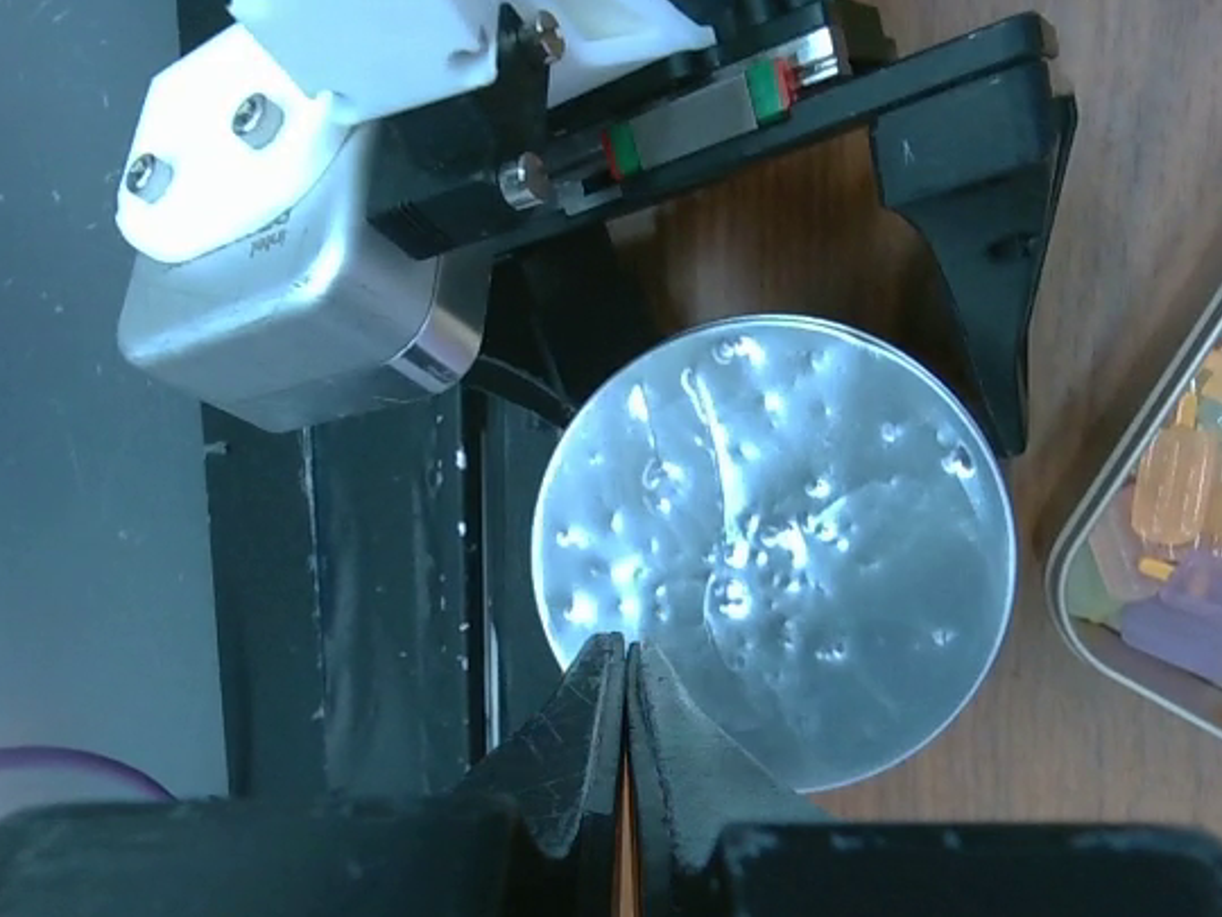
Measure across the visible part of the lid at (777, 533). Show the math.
Actual size ≈ 8.8 cm
Opposite edges: (571, 423), (996, 650)
Size in the image = √((996 − 571)² + (650 − 423)²) = 482 px
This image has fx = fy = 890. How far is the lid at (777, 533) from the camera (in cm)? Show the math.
Distance from the camera = focal length × actual size / size in the image = 890 × 8.8 / 482 = 16.2 cm
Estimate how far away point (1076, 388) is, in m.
0.222
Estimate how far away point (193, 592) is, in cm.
34.8
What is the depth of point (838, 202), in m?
0.237
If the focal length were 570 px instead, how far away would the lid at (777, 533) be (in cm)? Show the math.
Distance from the camera = focal length × actual size / size in the image = 570 × 8.8 / 482 = 10.4 cm
